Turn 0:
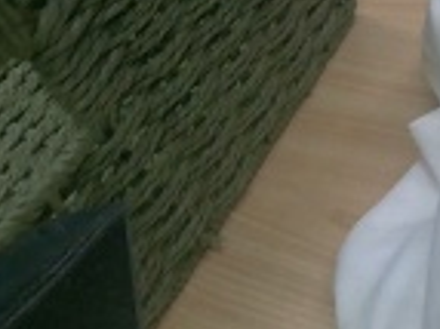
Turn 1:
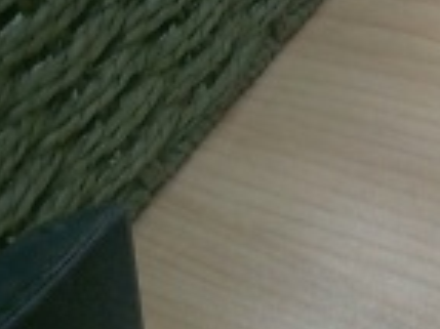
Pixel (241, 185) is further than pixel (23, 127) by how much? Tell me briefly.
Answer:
Pixel (241, 185) sits 3.4 cm further back.
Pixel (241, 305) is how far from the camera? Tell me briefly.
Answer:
Roughly 15.1 cm from the viewpoint.
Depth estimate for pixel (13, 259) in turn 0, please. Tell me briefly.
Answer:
Around 8.0 cm.
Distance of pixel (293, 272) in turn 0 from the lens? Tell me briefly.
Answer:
About 22.6 cm from the camera.
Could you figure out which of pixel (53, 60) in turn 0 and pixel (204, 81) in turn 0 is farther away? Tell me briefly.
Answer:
Pixel (204, 81) in turn 0 is further.
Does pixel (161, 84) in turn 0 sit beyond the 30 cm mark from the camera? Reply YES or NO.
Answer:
NO
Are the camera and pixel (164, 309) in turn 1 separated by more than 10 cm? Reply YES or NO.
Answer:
YES
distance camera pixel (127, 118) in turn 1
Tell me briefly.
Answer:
It's roughly 15.4 cm from the lens.
